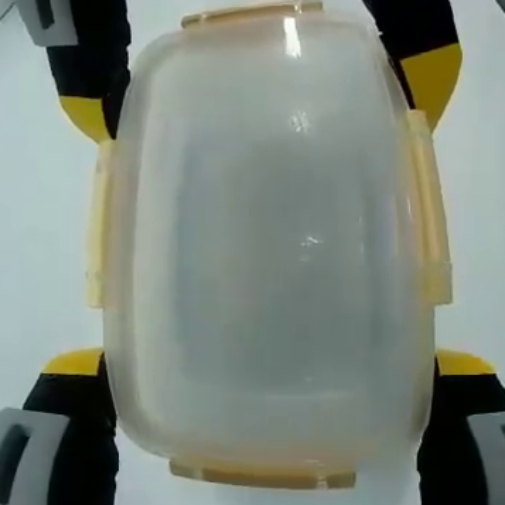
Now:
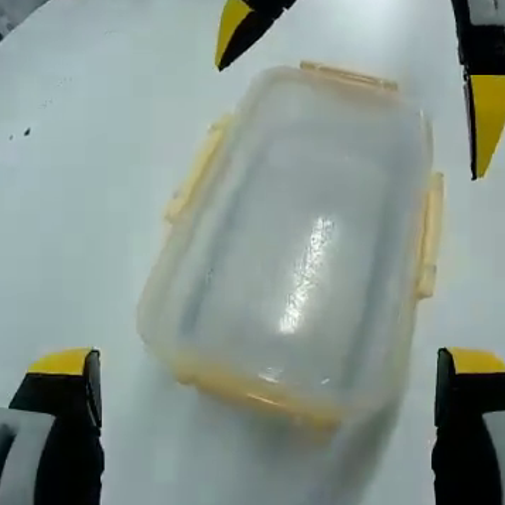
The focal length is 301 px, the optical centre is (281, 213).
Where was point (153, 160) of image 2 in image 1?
[76, 203]
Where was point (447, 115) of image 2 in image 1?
hidden
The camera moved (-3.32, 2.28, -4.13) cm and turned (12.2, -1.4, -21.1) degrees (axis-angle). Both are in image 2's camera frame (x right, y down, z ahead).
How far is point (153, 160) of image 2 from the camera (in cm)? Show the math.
In image 1: (76, 203)
Lens distortion: too large to triangulate
Estimated depth ≈ 22.9 cm
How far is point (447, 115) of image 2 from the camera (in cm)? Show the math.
In image 1: hidden, so can't triangulate
Estimated depth ≈ 25.3 cm
